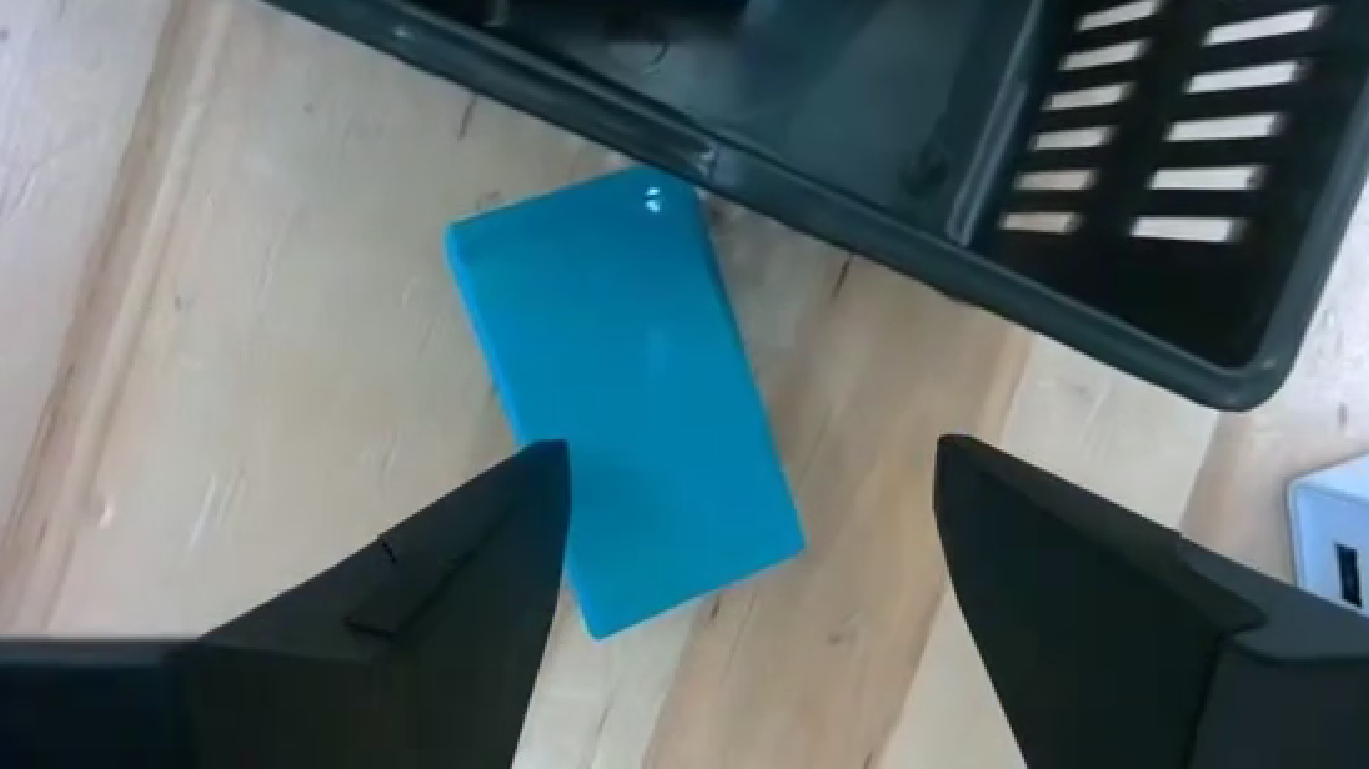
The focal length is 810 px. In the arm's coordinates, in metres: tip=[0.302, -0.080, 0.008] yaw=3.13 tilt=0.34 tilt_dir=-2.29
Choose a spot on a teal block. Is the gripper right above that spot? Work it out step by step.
Teal block: pixel (625, 420)
Going straight down, the gripper lands at: (740, 452)
Gap right in the image ≈ -0.017 m
Gap up in the image ≈ 0.006 m
Image right, in the arm's axes = (cos(yaw), sin(yaw)) = (cos(3.13), sin(3.13)) = (-1.000, 0.012)
Image up, in the arm's axes = (-sin(yaw), cos(yaw)) = (-0.012, -1.000)
Move = gap right × image right + gap up × image up = -0.017 × (-1.000, 0.012) + 0.006 × (-0.012, -1.000) = (0.017, -0.006) m
Goal = tip + move = (0.302, -0.080) + (0.017, -0.006) = (0.319, -0.086) m
Distance to move = √(0.017² + (-0.006)²) = 0.018 m
Lined up (within 0.02 m)? 0.018 < 0.02, so yes
